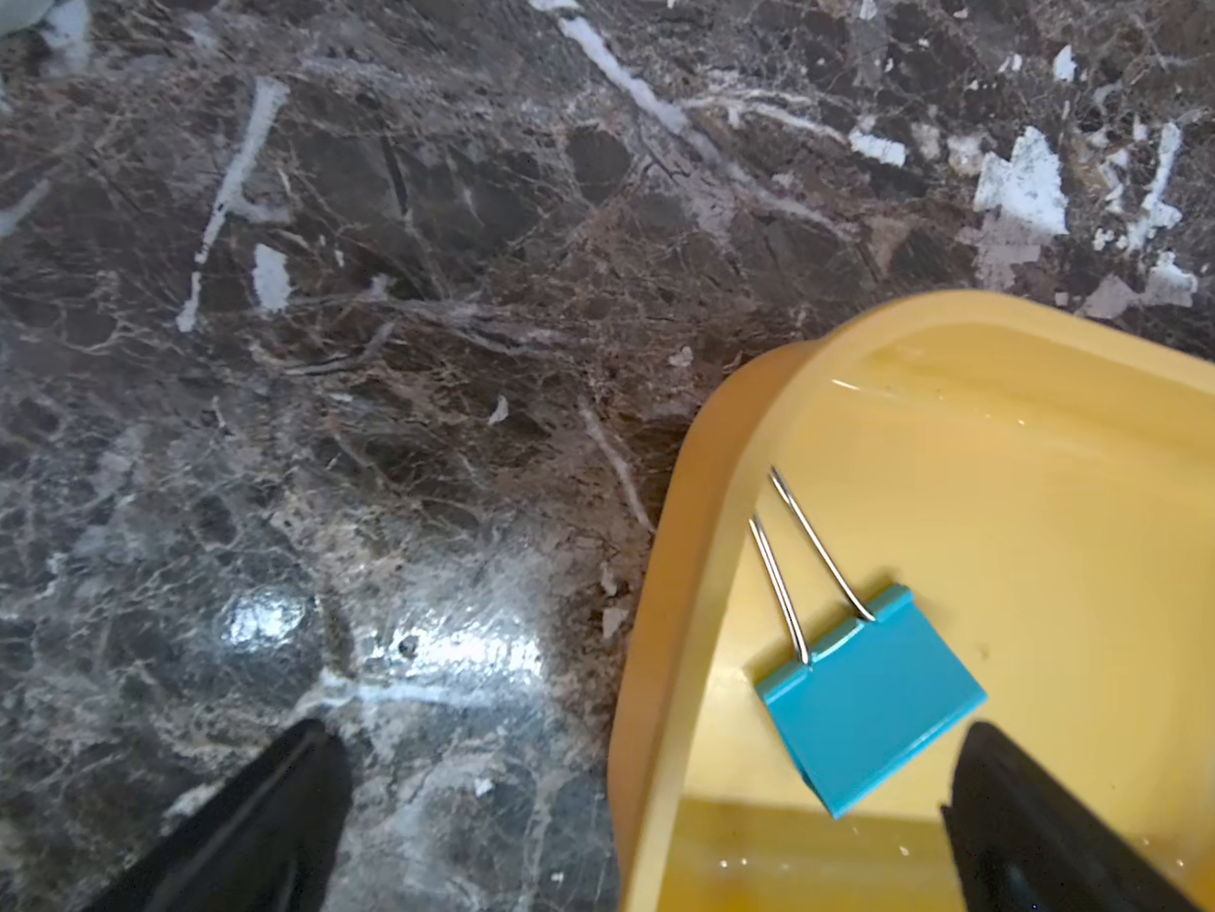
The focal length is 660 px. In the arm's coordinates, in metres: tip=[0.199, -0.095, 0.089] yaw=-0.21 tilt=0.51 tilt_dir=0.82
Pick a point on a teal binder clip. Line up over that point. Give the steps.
Teal binder clip: at (876, 692)
Spot straight below the gripper: (565, 578)
Offset right in the picture ~ 0.079 m
Offset up in the picture ~ -0.029 m
Picture right, in the arm's axes = (cos(yaw), sin(yaw)) = (cos(-0.21), sin(-0.21)) = (0.978, -0.208)
Picture up, in the arm's axes = (-sin(yaw), cos(yaw)) = (0.208, 0.978)
Move = offset right * picture right + offset up * picture up = 0.079 * (0.978, -0.208) + (-0.029) * (0.208, 0.978) = (0.071, -0.045) m
Goal = tip + move = (0.199, -0.095) + (0.071, -0.045) = (0.270, -0.140) m
Distance to move = sqrt(0.071**2 + (-0.045)**2) = 0.084 m
Lined up already (within 0.02 m)? 0.084 >= 0.02, so no
